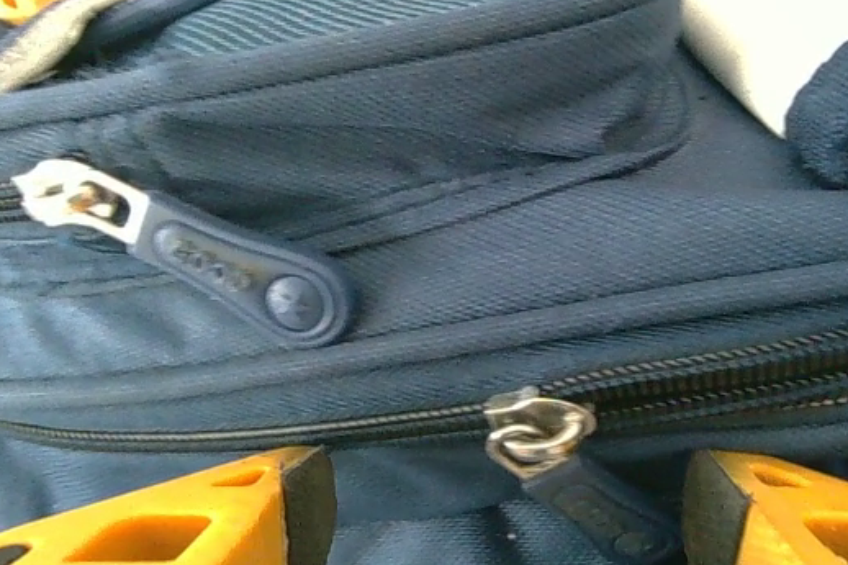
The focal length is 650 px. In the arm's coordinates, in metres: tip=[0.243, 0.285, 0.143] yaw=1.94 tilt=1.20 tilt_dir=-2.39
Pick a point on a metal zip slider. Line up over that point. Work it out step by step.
Metal zip slider: pixel (537, 431)
Where the gripper would land: (508, 476)
Error right in the picture ~ 0.014 m
Error up in the picture ~ 0.002 m
Picture right, in the arm's axes = (cos(yaw), sin(yaw)) = (cos(1.94), sin(1.94)) = (-0.361, 0.933)
Picture up, in the arm's axes = (-sin(yaw), cos(yaw)) = (-0.933, -0.361)
Move = error right * picture right + error up * picture up = 0.014 * (-0.361, 0.933) + 0.002 * (-0.933, -0.361) = (-0.007, 0.012) m
Goal = tip + move = (0.243, 0.285) + (-0.007, 0.012) = (0.236, 0.297) m
Distance to move = sqrt((-0.007)**2 + 0.012**2) = 0.014 m
Lined up already (within 0.02 m)? 0.014 < 0.02, so yes
